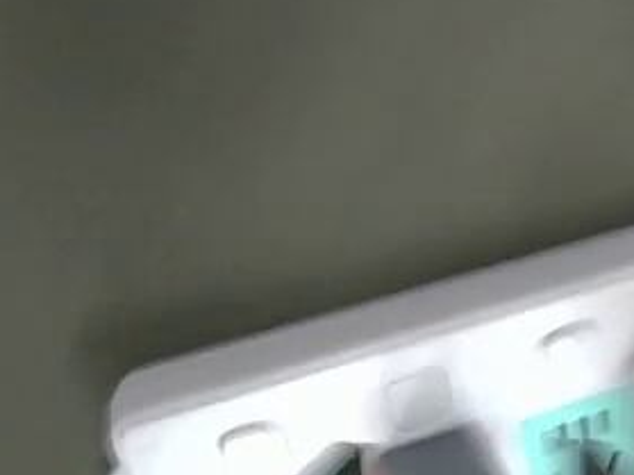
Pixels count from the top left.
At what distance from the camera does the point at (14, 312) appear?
23.3 cm

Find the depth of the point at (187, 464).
21.7 cm

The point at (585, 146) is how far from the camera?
23.9 cm

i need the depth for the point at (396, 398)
21.9 cm

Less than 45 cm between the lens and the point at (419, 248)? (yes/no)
Yes

